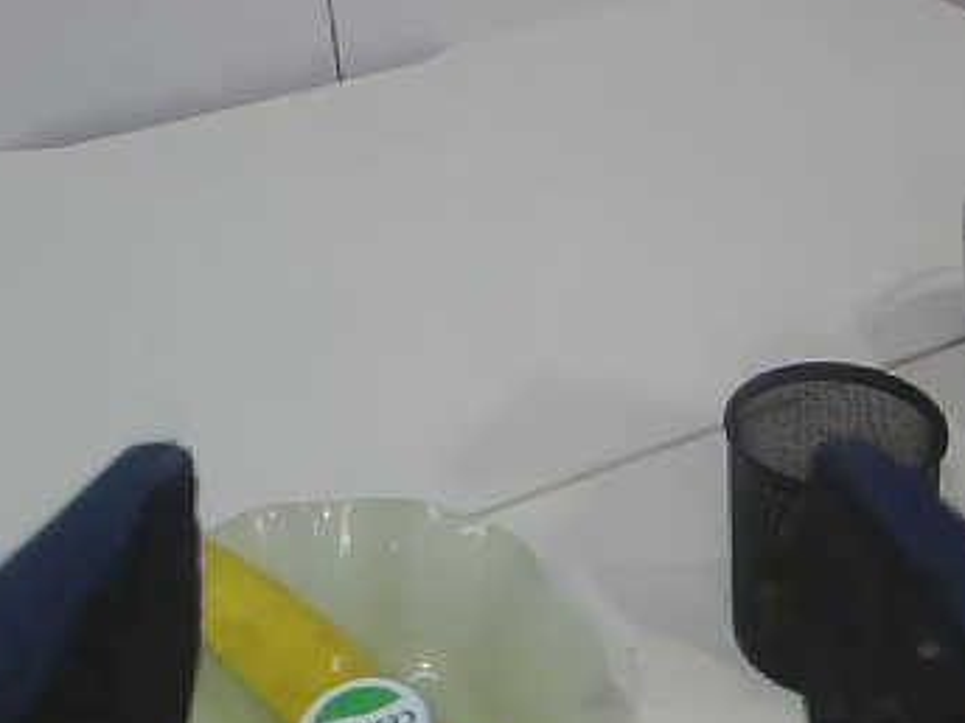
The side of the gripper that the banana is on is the left.
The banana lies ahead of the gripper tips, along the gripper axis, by 33.1 cm.
